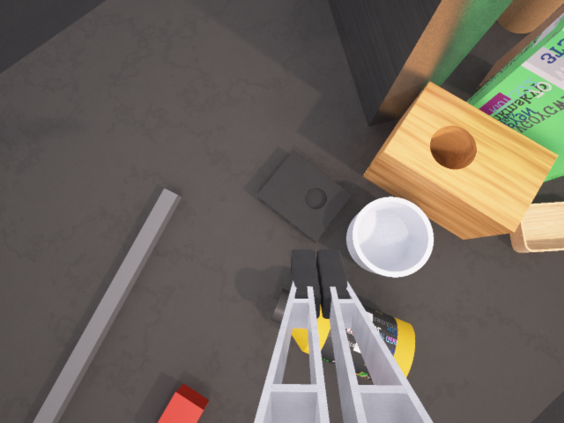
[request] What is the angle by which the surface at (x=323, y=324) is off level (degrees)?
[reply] 6°
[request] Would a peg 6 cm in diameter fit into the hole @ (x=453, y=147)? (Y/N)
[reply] N
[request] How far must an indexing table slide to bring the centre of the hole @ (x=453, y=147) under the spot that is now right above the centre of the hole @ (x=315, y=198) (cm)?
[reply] 11 cm
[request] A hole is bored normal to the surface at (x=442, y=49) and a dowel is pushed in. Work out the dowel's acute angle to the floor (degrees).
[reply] 0°
